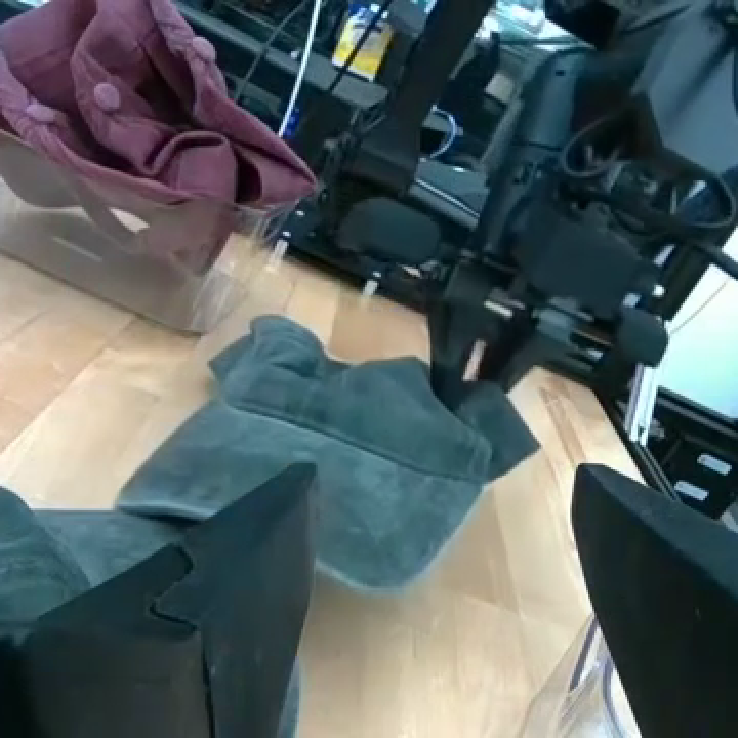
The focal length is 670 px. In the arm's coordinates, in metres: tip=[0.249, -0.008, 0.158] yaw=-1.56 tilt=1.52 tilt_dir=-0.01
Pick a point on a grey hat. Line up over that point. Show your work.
Grey hat: pixel (408, 454)
Going straight down, the gripper lands: below the image
Offset right in the image ≈ 0.048 m
Offset up in the image ≈ 0.179 m
Image right, in the arm's axes = (cos(yaw), sin(yaw)) = (cos(-1.56), sin(-1.56)) = (0.011, -1.000)
Image up, in the arm's axes = (-sin(yaw), cos(yaw)) = (1.000, 0.011)
Move = offset right × image right + offset up × image up = 0.048 × (0.011, -1.000) + 0.179 × (1.000, 0.011) = (0.180, -0.046) m
Goal = tip + move = (0.249, -0.008) + (0.180, -0.046) = (0.429, -0.054) m
Distance to move = √(0.180² + (-0.046)²) = 0.186 m
Lined up to begin with (within 0.02 m)? 0.186 ≥ 0.02, so no
